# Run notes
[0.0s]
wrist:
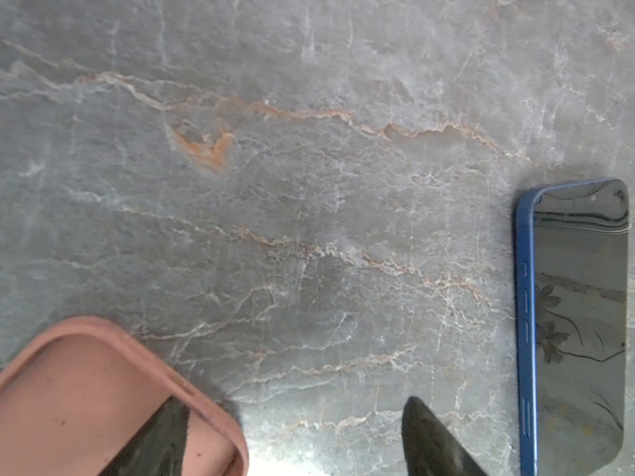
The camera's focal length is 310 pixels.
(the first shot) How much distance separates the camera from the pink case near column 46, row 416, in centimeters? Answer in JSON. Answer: {"value_cm": 8.3}
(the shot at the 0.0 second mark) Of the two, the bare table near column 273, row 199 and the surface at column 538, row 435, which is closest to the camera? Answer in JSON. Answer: {"value": "bare table near column 273, row 199"}
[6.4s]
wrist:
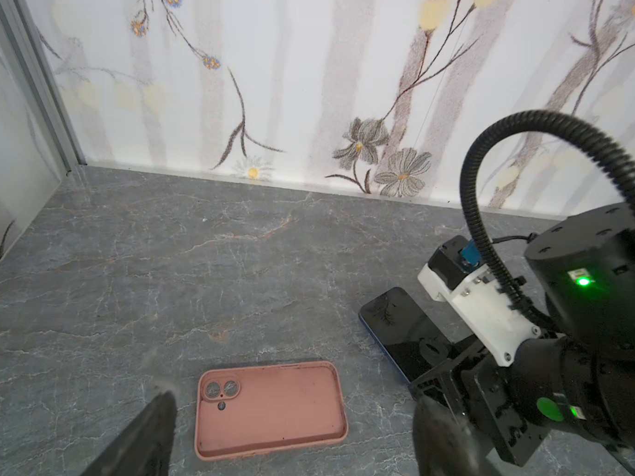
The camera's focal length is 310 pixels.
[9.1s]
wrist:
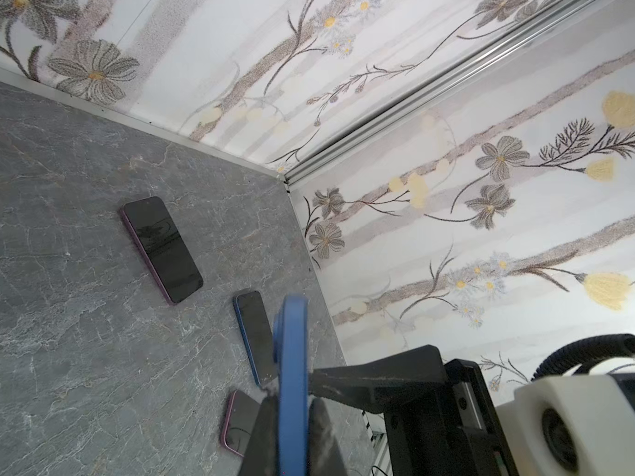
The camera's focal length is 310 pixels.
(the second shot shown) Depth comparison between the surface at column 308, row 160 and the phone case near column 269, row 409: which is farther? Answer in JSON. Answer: {"value": "surface at column 308, row 160"}
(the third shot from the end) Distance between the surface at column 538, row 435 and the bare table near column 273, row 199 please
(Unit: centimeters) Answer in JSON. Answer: {"value_cm": 16.6}
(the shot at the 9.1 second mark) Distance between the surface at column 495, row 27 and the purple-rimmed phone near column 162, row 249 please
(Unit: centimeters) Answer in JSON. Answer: {"value_cm": 81.3}
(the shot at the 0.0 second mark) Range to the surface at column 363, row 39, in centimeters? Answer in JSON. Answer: {"value_cm": 11.7}
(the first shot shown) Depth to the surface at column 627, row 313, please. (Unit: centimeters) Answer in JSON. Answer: {"value_cm": 20.1}
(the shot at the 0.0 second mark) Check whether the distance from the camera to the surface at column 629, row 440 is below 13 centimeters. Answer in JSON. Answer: {"value": false}
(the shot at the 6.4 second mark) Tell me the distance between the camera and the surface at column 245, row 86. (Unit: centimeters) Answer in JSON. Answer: {"value_cm": 47.2}
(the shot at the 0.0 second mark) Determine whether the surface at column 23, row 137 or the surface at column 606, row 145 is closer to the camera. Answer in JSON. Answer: {"value": "surface at column 23, row 137"}
